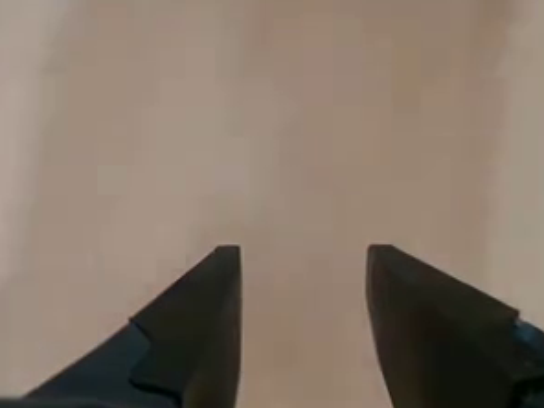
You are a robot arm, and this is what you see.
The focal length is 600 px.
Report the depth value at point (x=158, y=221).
Roughly 243 millimetres from the viewpoint.
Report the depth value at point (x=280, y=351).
Roughly 244 millimetres from the viewpoint.
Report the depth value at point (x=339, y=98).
Roughly 259 millimetres from the viewpoint.
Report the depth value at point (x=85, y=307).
Roughly 236 millimetres from the viewpoint.
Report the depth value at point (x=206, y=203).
Roughly 247 millimetres from the viewpoint.
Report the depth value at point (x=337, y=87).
Roughly 259 millimetres from the viewpoint.
